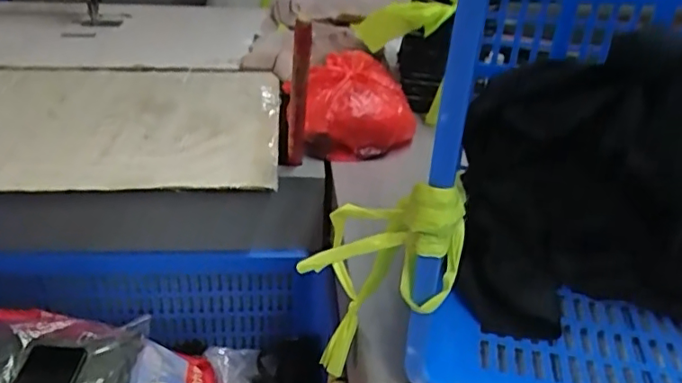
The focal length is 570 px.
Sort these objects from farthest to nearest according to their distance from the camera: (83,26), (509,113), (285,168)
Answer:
1. (83,26)
2. (285,168)
3. (509,113)

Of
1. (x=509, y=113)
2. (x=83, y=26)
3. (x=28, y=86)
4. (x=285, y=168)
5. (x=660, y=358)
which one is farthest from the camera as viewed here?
(x=83, y=26)

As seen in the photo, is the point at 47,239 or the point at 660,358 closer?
the point at 660,358

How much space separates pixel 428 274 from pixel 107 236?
0.616 metres

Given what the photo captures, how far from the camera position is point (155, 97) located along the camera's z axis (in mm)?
1000

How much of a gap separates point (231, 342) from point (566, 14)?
703mm

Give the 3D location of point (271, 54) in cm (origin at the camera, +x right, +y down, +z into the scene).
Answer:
(-13.8, -27.1, 111.6)

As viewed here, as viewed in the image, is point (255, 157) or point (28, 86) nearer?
point (255, 157)

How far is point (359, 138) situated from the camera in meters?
0.864

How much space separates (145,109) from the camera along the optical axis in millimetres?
961

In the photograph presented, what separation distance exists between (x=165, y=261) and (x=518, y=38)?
0.615 meters

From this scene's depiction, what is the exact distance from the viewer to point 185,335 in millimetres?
931

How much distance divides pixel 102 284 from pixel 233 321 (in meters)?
0.213

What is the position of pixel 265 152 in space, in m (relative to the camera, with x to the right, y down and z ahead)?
(-0.114, -0.059, 0.856)

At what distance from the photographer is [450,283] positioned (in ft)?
1.438

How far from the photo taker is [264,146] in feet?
2.858

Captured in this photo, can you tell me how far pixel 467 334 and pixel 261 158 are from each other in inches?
16.73

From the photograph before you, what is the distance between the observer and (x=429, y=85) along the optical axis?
96.4 centimetres

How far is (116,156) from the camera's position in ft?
2.676

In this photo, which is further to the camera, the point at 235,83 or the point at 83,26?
the point at 83,26

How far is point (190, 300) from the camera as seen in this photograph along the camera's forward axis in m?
0.905

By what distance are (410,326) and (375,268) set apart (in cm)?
8.3

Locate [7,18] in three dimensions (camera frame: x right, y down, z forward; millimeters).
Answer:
(-811, -421, 1375)
